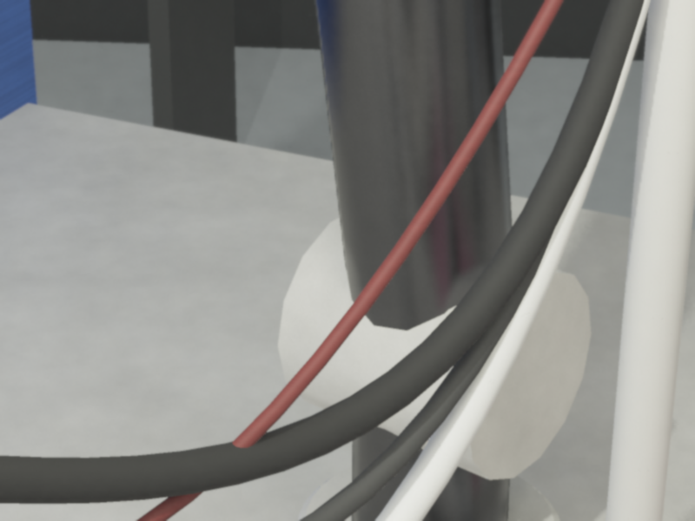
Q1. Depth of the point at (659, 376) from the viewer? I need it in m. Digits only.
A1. 0.665

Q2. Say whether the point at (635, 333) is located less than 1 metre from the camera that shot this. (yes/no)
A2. yes

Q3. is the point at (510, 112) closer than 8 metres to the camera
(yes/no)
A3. yes

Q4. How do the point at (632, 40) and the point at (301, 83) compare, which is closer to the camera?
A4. point at (632, 40)

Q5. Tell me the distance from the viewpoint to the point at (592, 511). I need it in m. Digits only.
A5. 0.932

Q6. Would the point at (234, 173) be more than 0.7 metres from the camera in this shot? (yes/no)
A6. yes

